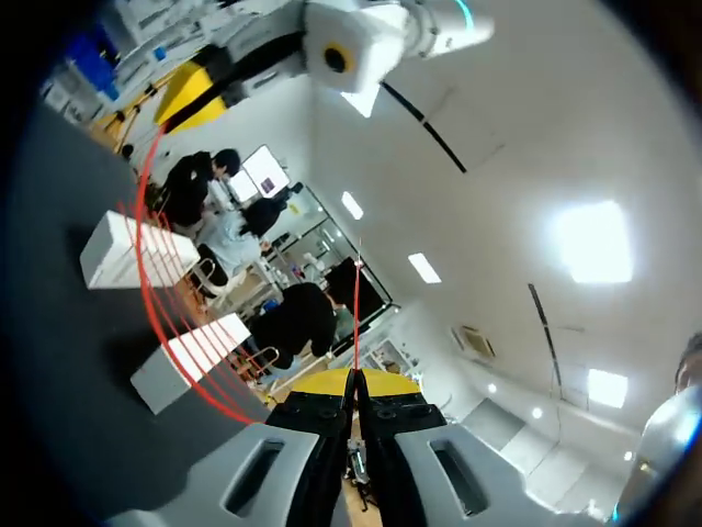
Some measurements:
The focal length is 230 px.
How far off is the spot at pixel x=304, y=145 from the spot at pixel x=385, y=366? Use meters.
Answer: Approximately 4.91m.
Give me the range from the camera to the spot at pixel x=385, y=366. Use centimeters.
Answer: Approximately 458cm.
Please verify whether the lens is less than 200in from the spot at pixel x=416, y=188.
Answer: Yes.
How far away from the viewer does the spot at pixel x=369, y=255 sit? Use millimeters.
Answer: Approximately 6135mm.
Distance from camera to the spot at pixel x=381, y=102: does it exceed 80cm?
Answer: Yes.
